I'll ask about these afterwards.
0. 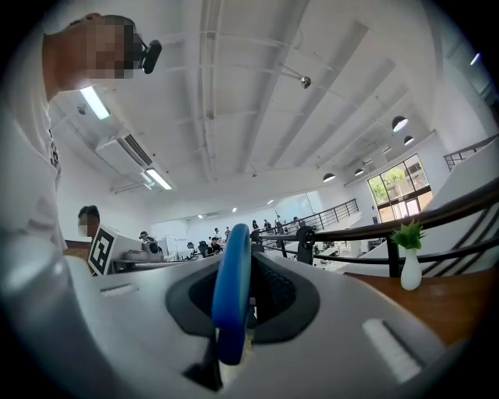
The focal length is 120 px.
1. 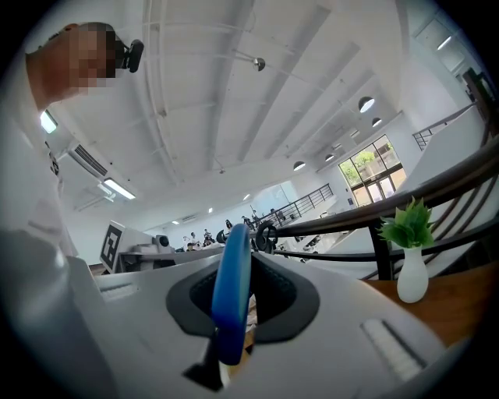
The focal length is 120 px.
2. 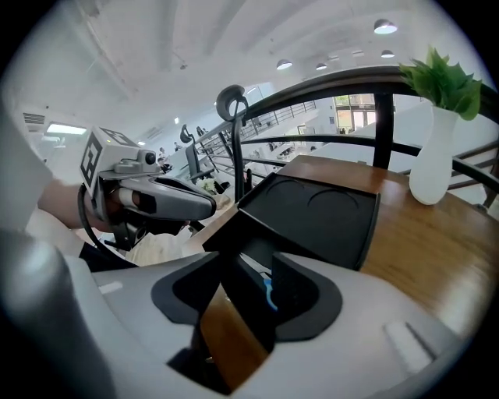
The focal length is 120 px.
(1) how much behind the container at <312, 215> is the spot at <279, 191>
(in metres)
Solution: Along the optical axis, the spot at <279, 191> lies beyond the container at <312, 215> by 0.08 m.
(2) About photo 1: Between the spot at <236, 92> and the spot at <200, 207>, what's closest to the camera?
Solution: Looking at the spot at <236, 92> and the spot at <200, 207>, what sits nearer the lens is the spot at <236, 92>.
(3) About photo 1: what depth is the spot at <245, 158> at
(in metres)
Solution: The photo places the spot at <245, 158> at a depth of 5.22 m.
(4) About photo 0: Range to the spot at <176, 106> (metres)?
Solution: The photo places the spot at <176, 106> at a depth of 1.75 m.
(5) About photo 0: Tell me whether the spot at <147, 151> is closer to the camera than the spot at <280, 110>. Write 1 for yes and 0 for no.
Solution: 1
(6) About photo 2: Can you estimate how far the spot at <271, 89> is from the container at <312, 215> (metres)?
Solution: The direct distance between the container at <312, 215> and the spot at <271, 89> works out to 6.74 m.
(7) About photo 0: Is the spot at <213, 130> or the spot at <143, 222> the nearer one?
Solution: Between the spot at <213, 130> and the spot at <143, 222>, the one closer to the camera is the spot at <213, 130>.
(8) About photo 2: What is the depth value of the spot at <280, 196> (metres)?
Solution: The estimated depth of the spot at <280, 196> from the camera is 0.24 m.
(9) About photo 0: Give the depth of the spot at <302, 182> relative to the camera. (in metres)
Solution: The spot at <302, 182> is at a depth of 5.66 m.
